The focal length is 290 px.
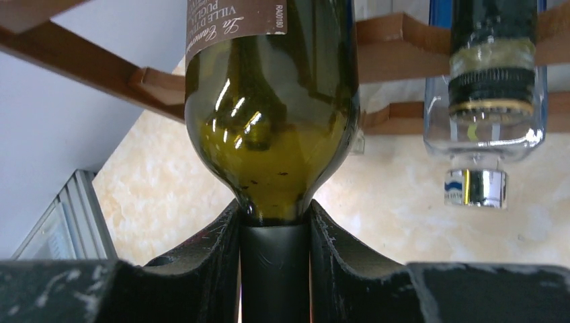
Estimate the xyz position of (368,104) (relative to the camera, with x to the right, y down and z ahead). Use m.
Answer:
(0.084, -0.060, 0.294)

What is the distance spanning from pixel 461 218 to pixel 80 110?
0.553 metres

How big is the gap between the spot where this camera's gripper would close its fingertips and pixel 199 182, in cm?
26.1

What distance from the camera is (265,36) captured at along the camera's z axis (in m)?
0.097

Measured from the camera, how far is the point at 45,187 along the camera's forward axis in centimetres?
53.3

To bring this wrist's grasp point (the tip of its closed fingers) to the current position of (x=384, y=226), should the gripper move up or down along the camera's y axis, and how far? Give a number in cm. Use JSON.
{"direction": "down", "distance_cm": 3.7}

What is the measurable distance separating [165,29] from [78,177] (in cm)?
32.0

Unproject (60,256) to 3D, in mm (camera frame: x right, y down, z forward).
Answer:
(-397, 165, 508)

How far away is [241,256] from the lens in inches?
3.58

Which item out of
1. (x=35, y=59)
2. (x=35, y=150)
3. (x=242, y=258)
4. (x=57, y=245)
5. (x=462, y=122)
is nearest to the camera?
(x=242, y=258)

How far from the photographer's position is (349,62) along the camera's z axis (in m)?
0.111

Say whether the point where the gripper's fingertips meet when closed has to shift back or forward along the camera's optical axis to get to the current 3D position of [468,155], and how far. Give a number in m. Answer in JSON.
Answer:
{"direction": "forward", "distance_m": 0.028}

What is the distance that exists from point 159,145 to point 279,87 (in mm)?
394

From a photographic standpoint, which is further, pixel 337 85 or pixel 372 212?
pixel 372 212

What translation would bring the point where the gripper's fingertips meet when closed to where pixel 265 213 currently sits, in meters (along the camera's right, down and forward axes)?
(-0.003, -0.001, -0.038)

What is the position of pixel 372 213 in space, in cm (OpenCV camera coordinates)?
(8.1, 4.7, 27.0)

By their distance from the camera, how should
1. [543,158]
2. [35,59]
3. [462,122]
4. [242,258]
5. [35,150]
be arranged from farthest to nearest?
[35,150] → [543,158] → [35,59] → [462,122] → [242,258]

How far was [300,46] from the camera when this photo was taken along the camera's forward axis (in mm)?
99

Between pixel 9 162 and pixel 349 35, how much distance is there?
0.590 meters

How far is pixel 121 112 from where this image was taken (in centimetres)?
51.7

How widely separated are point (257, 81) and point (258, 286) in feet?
0.237

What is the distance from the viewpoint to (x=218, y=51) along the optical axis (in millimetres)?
102

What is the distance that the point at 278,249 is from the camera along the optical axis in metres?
0.105

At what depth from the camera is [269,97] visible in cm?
9.7

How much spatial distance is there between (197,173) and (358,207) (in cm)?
22.1

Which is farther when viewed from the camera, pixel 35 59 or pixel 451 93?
pixel 35 59

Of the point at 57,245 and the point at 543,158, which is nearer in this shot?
the point at 543,158
